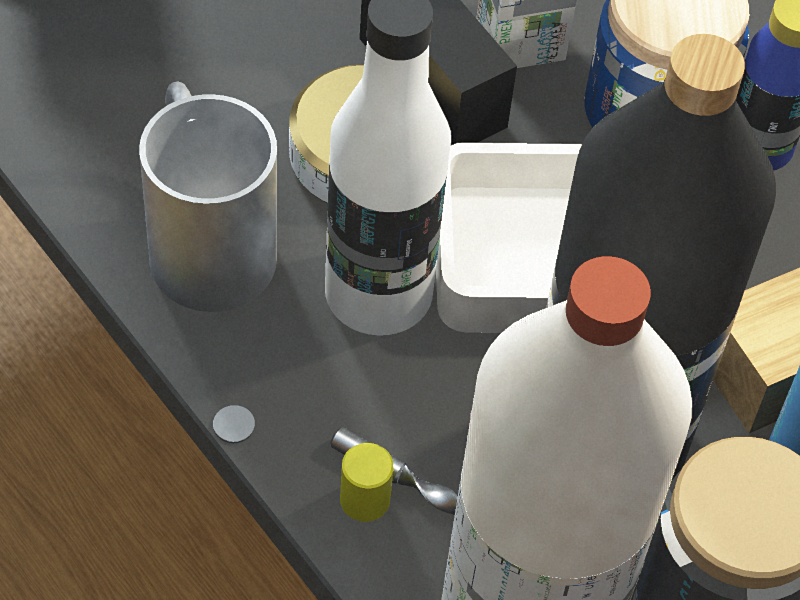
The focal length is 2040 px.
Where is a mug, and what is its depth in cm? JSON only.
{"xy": [210, 233], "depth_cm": 105.4}
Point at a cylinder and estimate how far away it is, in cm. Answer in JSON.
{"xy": [366, 482], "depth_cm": 101.9}
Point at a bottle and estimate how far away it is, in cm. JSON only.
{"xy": [569, 447], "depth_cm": 79.4}
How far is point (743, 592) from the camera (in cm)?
90.7
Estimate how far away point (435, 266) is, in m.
1.097
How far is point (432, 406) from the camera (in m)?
1.090
